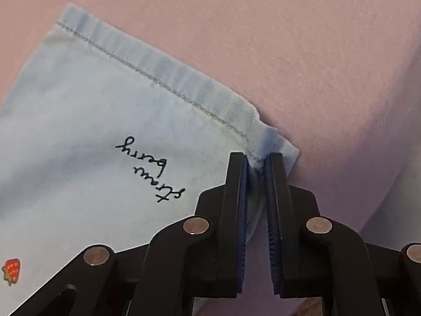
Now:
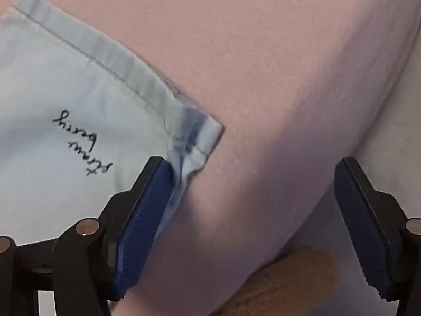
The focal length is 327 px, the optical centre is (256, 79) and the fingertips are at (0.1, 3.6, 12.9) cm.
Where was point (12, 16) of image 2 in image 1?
[58, 33]
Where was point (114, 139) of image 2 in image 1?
[187, 164]
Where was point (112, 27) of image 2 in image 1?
[170, 45]
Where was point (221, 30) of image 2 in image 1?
[289, 47]
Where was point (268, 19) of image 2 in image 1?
[336, 33]
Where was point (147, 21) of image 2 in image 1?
[208, 37]
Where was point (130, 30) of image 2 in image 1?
[191, 48]
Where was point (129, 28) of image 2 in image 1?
[189, 45]
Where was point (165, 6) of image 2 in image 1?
[226, 21]
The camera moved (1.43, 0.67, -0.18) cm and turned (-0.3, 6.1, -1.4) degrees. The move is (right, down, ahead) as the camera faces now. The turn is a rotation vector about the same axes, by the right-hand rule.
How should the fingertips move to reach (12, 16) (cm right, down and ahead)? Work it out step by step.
Same point in image 1: (58, 33)
Lens distortion: too large to triangulate
Depth by eye ≈ 17.5 cm
Right of the camera ≈ -16.8 cm
Down from the camera ≈ -4.3 cm
From the fingertips = (right, down, depth) - fingertips = (-16.8, -4.3, 17.5) - (0.1, 3.6, 12.9) = (-16.9, -7.9, 4.6) cm
Between the fingers? no
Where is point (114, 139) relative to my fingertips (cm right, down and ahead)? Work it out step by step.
Same point in image 1: (187, 164)
Lens distortion: too large to triangulate
Depth by eye ≈ 11.9 cm
Right of the camera ≈ -5.6 cm
Down from the camera ≈ 2.3 cm
From the fingertips = (right, down, depth) - fingertips = (-5.6, 2.3, 11.9) - (0.1, 3.6, 12.9) = (-5.7, -1.3, -1.0) cm
Between the fingers? no
